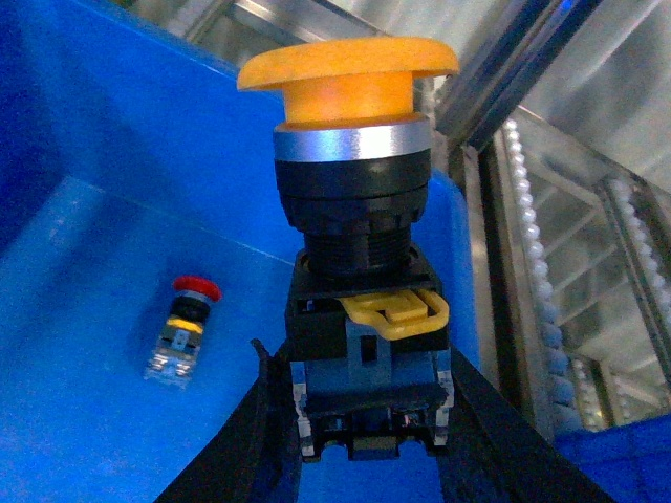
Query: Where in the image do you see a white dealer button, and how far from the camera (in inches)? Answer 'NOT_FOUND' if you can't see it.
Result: NOT_FOUND
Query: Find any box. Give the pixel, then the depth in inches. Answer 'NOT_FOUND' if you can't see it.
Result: (x=94, y=136), 13.1 inches
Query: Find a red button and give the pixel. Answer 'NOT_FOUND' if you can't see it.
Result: (x=182, y=331)
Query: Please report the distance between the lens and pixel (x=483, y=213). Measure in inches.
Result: 28.0
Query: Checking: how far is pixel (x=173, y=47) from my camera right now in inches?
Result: 10.8
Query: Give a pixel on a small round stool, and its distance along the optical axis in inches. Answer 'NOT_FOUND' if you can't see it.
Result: NOT_FOUND
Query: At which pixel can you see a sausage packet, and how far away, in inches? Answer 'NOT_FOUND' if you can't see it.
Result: NOT_FOUND
